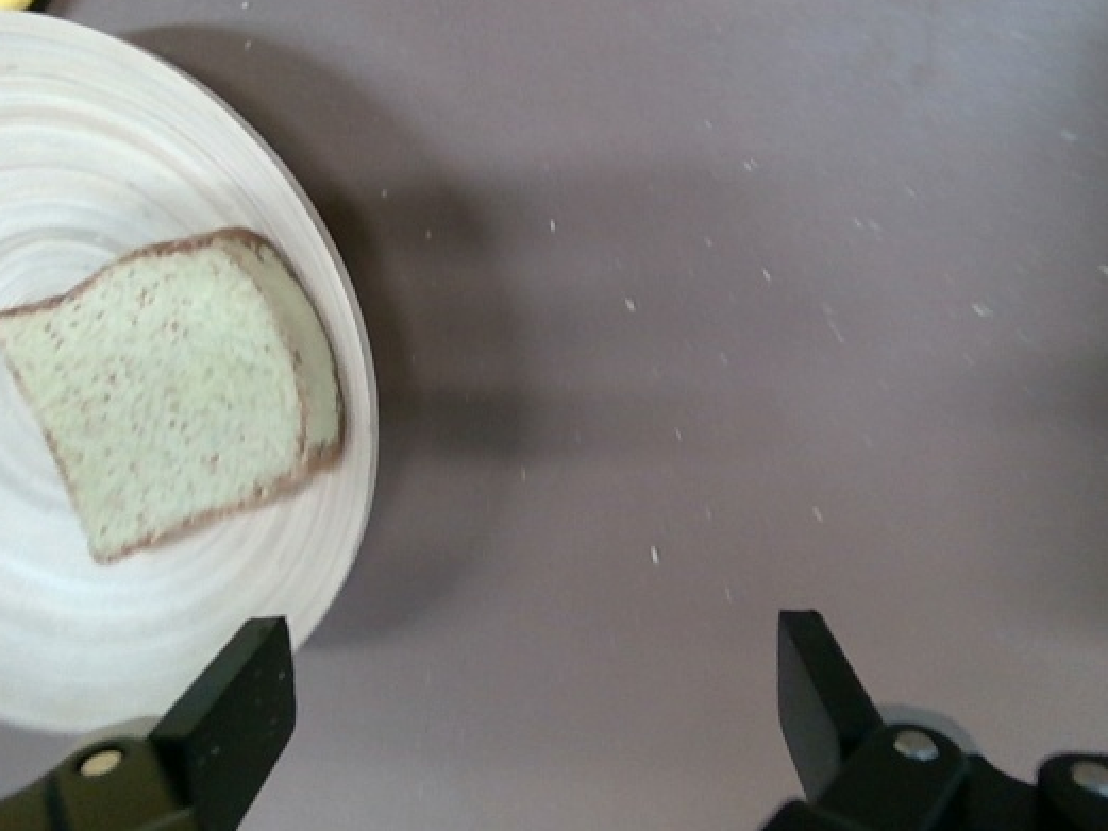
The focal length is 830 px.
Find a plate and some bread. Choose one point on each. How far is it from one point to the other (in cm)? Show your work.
Plate: at (62, 149), depth ≈ 33.7 cm
Bread: at (175, 379), depth ≈ 31.7 cm
Gap in the image plane ≈ 11.0 cm
Depth gap = 33.7 − 31.7 = 2.0 cm
Straight-line distance = √(gap in the image plane² + depth gap²) = √(11.0² + 2.0²) = 11.2 cm
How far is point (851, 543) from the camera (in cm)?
35.7
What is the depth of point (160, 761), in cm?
10.9
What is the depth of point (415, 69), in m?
0.339
